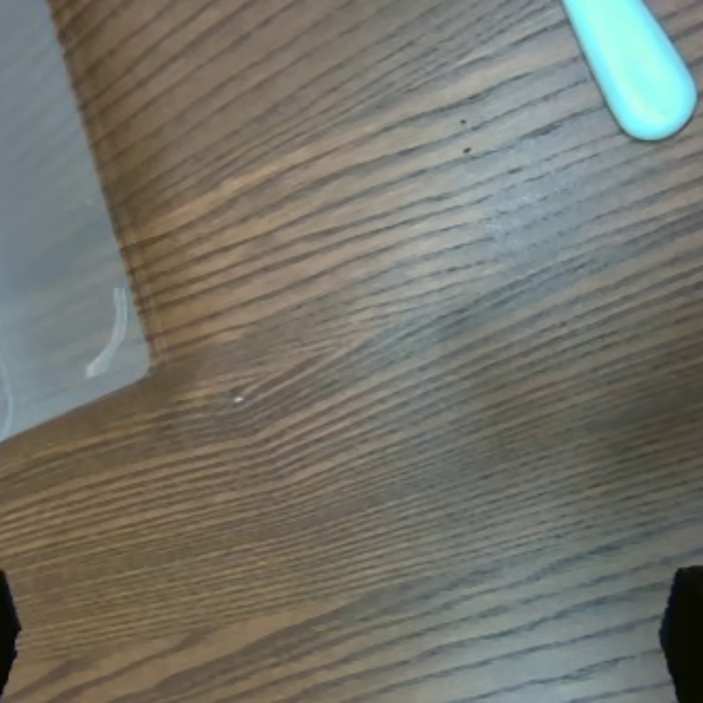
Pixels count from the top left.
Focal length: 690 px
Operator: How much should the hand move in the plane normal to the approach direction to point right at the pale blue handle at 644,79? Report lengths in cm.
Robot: Go 9.1 centimetres right and 5.9 centimetres up.
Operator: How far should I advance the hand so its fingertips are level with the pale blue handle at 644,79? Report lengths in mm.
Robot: 142 millimetres or so.
